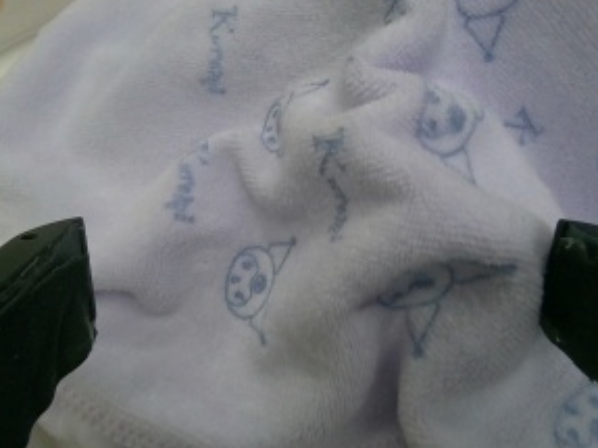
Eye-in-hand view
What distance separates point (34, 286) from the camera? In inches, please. 3 in
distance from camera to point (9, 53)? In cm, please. 18 cm
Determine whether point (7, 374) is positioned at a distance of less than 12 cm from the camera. yes
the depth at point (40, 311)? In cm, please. 7 cm
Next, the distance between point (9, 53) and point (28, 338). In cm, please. 17 cm
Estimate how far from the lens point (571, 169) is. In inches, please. 4 in
